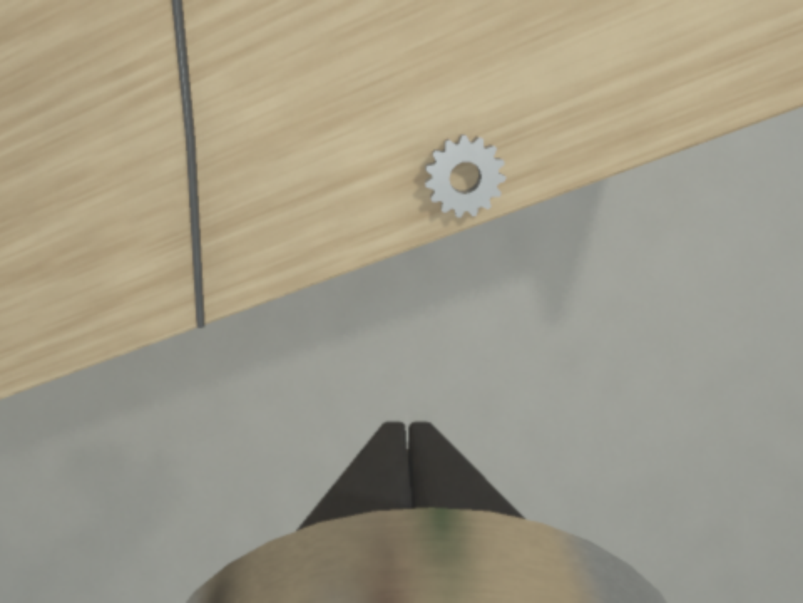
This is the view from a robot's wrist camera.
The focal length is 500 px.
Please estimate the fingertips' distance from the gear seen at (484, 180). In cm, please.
Estimated at 16.0 cm.
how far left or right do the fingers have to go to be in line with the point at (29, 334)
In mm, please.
228 mm left, roughly.
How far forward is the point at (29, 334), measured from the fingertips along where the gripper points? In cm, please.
About 16.6 cm.
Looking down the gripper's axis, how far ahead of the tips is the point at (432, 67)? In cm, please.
15.7 cm forward.
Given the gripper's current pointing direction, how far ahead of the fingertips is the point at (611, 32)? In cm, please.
Roughly 15.5 cm.
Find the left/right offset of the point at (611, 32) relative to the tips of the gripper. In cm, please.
Roughly 10.2 cm right.
